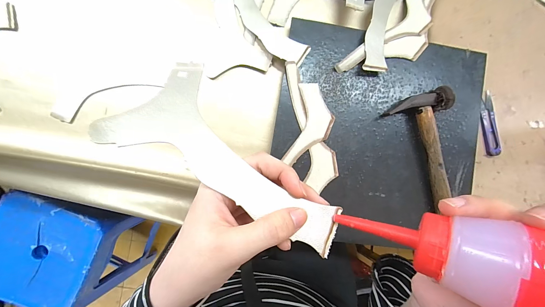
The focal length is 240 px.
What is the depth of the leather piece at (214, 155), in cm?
18.1
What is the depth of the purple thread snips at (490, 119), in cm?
38.3
